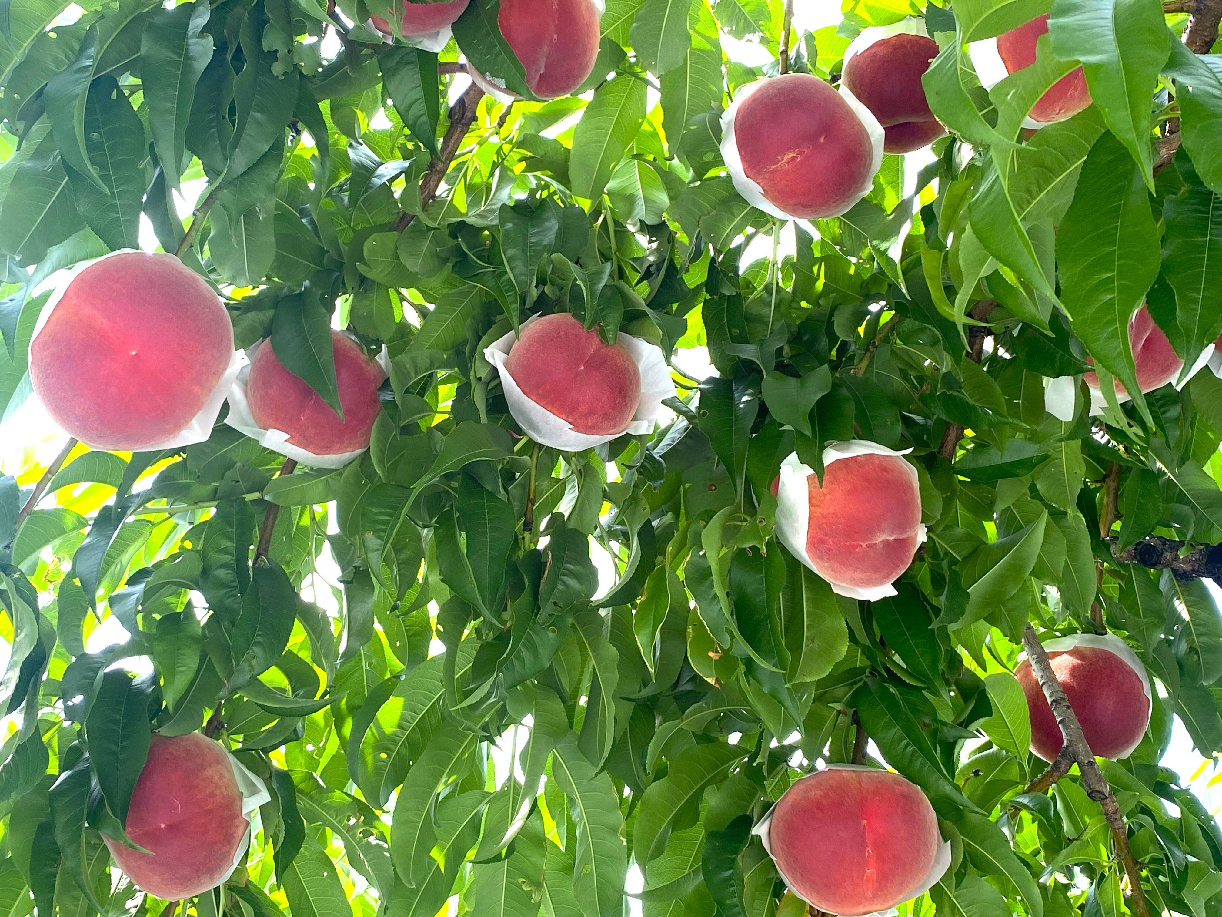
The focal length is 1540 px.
I need to know which is nearer the camera, the thin stem at [446, 150] or the point at [1197, 311].
The point at [1197, 311]

depth of the point at [206, 334]
Measure in inches.
32.7 in

What's the depth to the point at [882, 353] (inches)?
34.1 in

What's the camera's distance to the point at [243, 229] (inches)?
31.5 in

So how far is the point at [243, 229] from the thin stem at [446, 150] (inches)?
5.1 in

